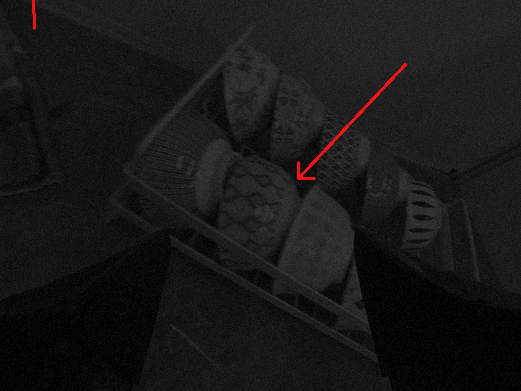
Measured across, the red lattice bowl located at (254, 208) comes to 0.06 m.
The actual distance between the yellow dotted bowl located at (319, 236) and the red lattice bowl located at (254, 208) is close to 0.06 m.
